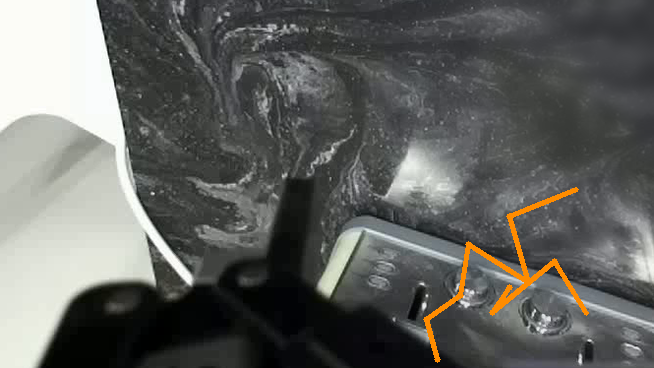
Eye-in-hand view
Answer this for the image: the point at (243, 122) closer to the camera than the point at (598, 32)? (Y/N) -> N
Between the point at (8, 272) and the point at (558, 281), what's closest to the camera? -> The point at (558, 281)
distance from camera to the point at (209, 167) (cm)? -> 63.1 cm
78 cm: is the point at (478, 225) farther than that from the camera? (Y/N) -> N
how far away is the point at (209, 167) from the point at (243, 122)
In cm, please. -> 5.8 cm
